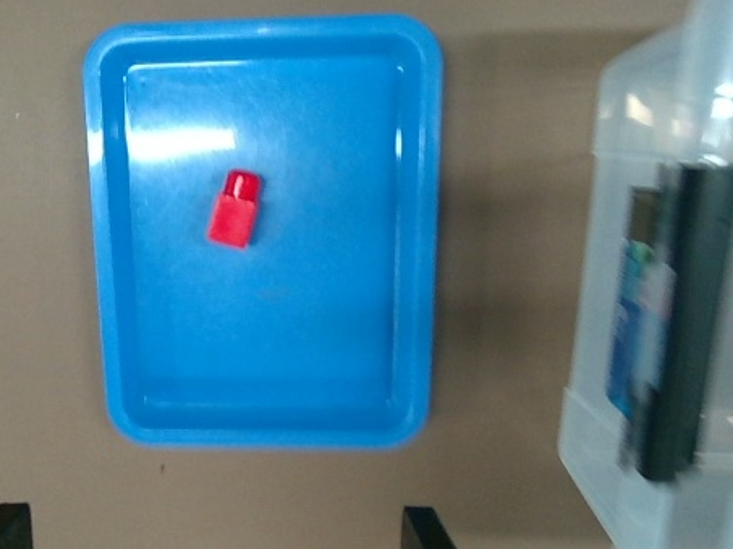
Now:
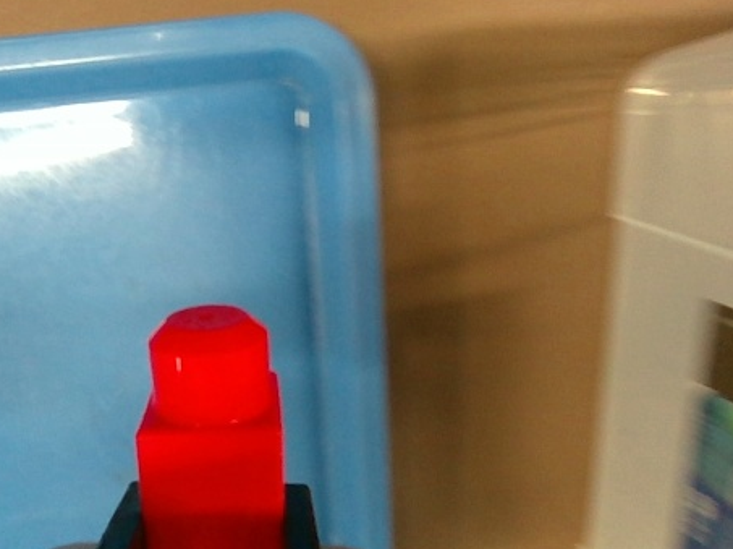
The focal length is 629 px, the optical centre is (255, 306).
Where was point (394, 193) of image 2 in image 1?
[451, 129]
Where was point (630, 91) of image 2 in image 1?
[603, 75]
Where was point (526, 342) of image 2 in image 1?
[531, 234]
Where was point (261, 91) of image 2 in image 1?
[378, 61]
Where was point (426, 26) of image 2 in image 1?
[479, 30]
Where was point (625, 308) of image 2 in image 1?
[598, 216]
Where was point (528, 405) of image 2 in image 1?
[531, 278]
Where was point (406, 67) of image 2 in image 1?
[465, 53]
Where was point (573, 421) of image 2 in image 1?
[561, 293]
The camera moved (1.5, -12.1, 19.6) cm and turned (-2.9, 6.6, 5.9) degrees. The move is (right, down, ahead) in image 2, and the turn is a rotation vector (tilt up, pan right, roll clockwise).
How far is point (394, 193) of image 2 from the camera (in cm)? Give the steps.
Same point in image 1: (451, 129)
Lens distortion: small
With the camera's turn undone = (451, 129) rotated by (2.9, -6.6, -5.9) degrees = (356, 84)
Disparity in y = 84 - 193 = -109 px
Pixels from centre = 84 - 306 = -222 px
Depth = (focal length × move down - pixels from centre × move ahead) / disparity = (629 × (-12.1) - (-222) × 19.6) / (-109) = (-7610.9 - (-4351.2)) / (-109) = -3259.7 / (-109) = 29.9 cm
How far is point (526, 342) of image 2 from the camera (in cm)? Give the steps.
Same point in image 1: (531, 234)
Lens distortion: small
With the camera's turn undone = (531, 234) rotated by (2.9, -6.6, -5.9) degrees = (440, 182)
Disparity in y = 182 - 342 = -160 px
Pixels from centre = 182 - 306 = -124 px
Depth = (focal length × move down - pixels from centre × move ahead) / disparity = (629 × (-12.1) - (-124) × 19.6) / (-160) = (-7610.9 - (-2430.4)) / (-160) = -5180.5 / (-160) = 32.4 cm
